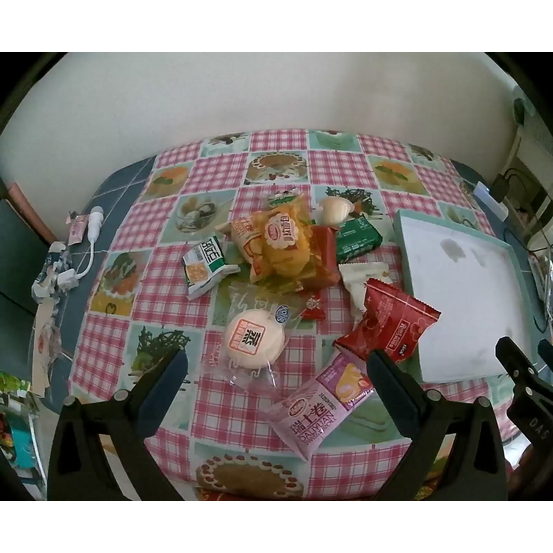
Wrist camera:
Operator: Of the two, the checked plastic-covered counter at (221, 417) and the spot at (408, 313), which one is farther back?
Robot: the checked plastic-covered counter at (221, 417)
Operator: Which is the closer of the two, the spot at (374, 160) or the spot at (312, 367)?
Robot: the spot at (312, 367)
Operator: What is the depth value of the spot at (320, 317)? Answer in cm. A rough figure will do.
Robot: 22 centimetres
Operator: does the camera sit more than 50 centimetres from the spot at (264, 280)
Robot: no
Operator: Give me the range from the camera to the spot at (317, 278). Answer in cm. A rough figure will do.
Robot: 21 centimetres
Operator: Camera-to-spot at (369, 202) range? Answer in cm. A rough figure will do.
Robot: 30 centimetres
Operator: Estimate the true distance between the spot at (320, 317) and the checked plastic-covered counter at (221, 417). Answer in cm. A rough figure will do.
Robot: 15 centimetres
